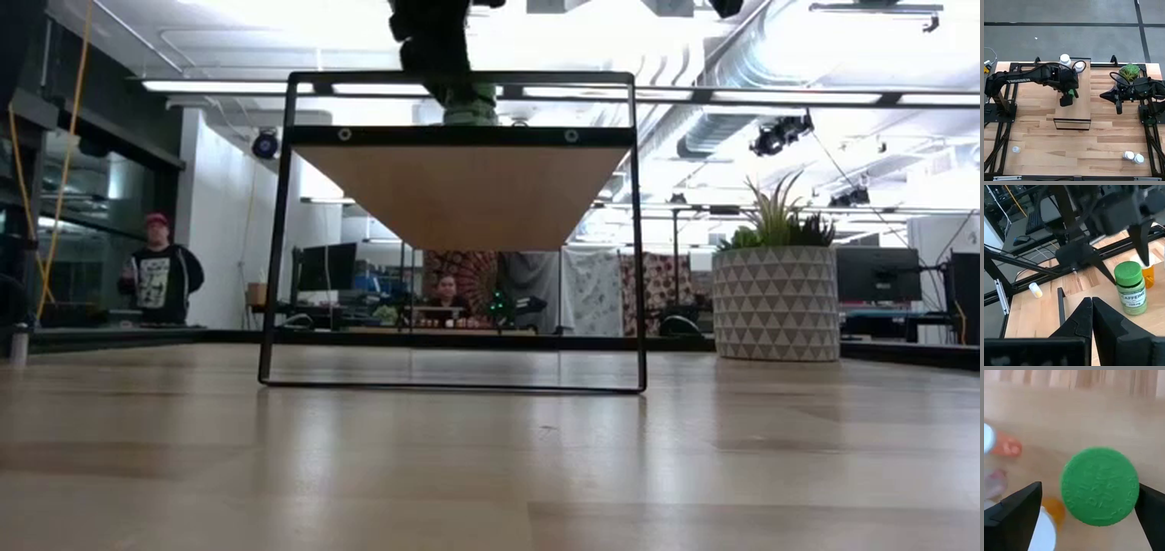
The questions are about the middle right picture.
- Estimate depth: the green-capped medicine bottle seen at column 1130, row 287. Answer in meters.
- 0.26 m.
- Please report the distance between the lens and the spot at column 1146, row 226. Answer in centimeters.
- 26 cm.
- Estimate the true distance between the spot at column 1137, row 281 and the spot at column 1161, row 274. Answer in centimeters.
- 14 cm.
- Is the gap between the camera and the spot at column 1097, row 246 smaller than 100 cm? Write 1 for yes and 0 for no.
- 1
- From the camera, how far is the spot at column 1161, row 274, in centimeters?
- 35 cm.
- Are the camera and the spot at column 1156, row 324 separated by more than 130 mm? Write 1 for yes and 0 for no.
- 1
